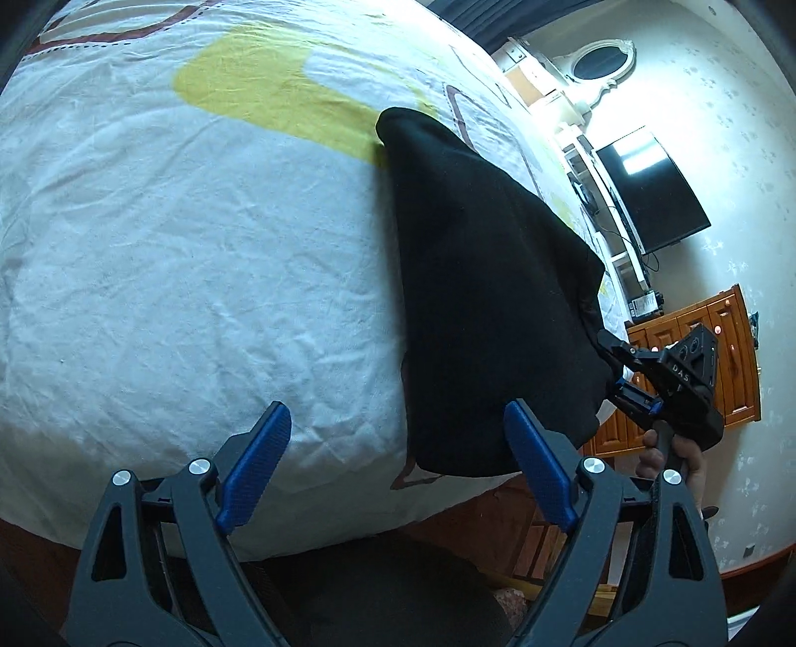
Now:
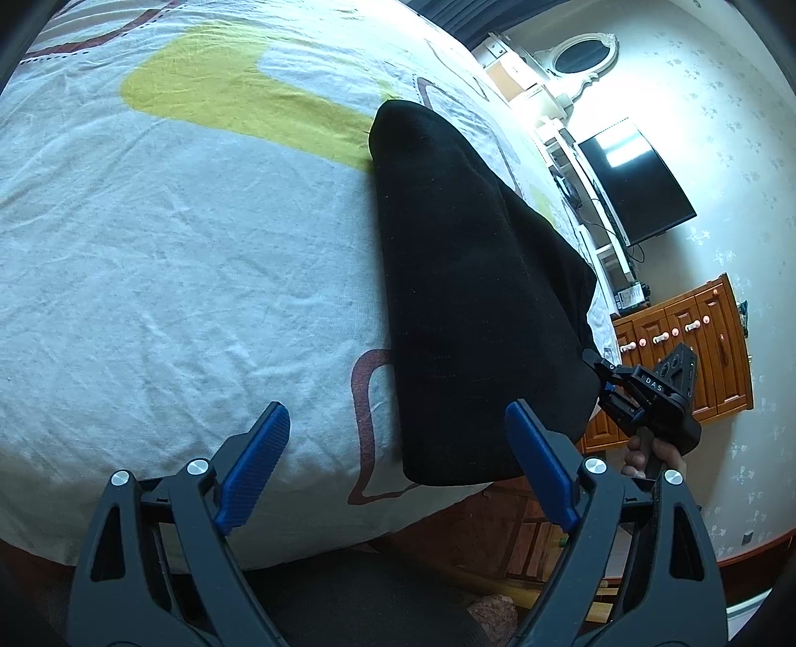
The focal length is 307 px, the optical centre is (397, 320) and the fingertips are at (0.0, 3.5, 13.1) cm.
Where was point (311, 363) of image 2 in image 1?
[369, 352]
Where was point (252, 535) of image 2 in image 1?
[291, 520]
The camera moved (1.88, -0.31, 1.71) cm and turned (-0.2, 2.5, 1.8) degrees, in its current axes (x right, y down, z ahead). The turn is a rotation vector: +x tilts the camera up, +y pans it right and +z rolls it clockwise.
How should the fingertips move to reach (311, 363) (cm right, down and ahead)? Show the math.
Same point in image 1: (369, 352)
Lens distortion: too large to triangulate
Depth ~ 13.3 cm
Right of the camera ~ -3.9 cm
Down from the camera ~ 1.9 cm
From the fingertips = (right, down, depth) - fingertips = (-3.9, 1.9, 13.3) - (0.0, 3.5, 13.1) = (-3.9, -1.6, 0.2) cm
If I closed now, would that point be between the fingertips? maybe
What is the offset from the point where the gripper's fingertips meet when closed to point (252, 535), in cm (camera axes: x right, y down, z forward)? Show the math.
Same point in image 1: (291, 520)
Lens distortion: too large to triangulate
Depth ~ 11.7 cm
Right of the camera ~ -7.6 cm
Down from the camera ~ 11.2 cm
From the fingertips = (right, down, depth) - fingertips = (-7.6, 11.2, 11.7) - (0.0, 3.5, 13.1) = (-7.6, 7.7, -1.4) cm
If I closed now, would that point be between the fingertips? no
